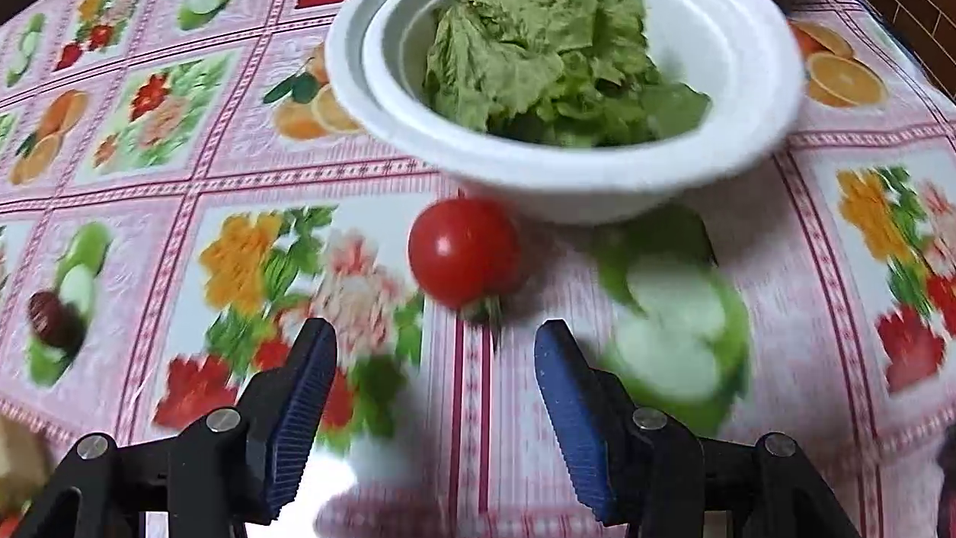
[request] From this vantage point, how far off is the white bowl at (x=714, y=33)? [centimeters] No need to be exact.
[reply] 13 centimeters
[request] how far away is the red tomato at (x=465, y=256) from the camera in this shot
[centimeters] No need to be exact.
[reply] 12 centimeters
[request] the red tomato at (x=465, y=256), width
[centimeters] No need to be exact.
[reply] 3 centimeters
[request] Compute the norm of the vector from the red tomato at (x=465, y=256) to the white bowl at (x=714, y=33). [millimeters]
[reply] 118 millimeters
